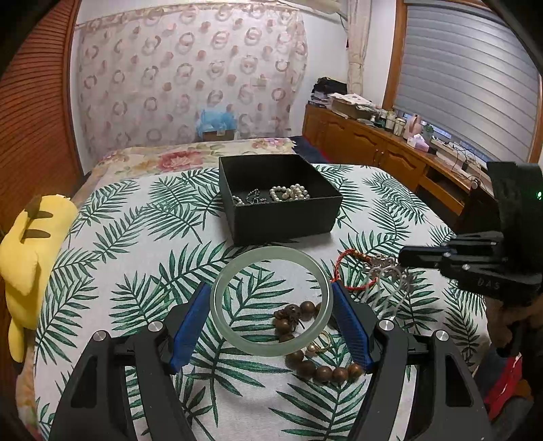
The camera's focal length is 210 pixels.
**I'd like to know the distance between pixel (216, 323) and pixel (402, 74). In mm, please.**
2280 mm.

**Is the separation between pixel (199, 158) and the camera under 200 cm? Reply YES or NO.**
YES.

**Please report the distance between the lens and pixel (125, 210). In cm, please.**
26.0 cm.

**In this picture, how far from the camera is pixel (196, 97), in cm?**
160.7 cm.

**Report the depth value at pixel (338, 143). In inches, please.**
68.7 in.

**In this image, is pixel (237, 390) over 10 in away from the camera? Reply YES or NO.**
NO.

